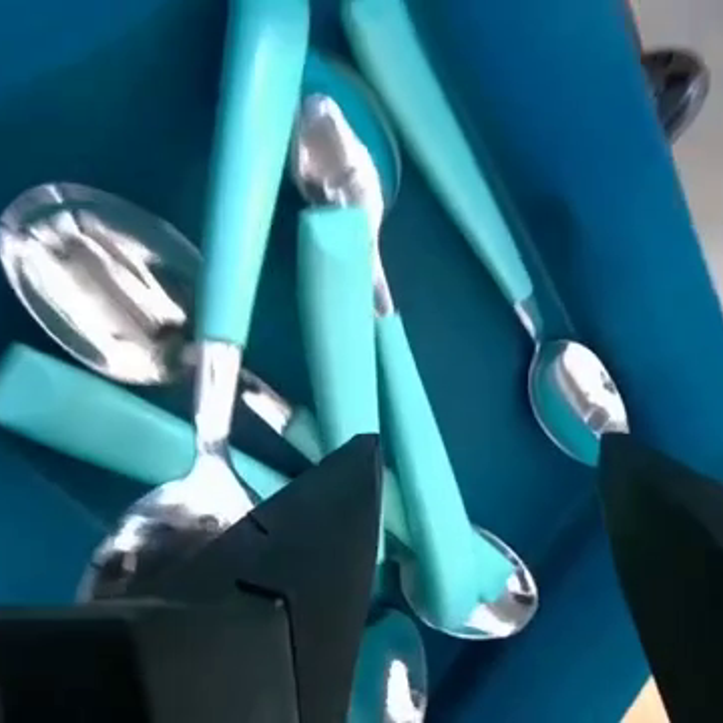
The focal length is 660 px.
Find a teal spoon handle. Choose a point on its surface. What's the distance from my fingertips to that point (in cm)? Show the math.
Where the fingertips would meet: at (509, 470), depth ~ 10.9 cm
Teal spoon handle: at (268, 33), depth ~ 15.9 cm
Ahead = object depth - fingertip depth = 15.9 - 10.9 = 5.0 cm
Right of the fingertips ~ -5.4 cm
Down from the fingertips ~ -9.8 cm
Total distance = sqrt(ahead**2 + right**2 + down**2) = sqrt(5.0**2 + (-5.4)**2 + (-9.8)**2) = 12.3 cm
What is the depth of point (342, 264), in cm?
16.8
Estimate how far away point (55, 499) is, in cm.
16.7
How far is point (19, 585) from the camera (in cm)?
16.3
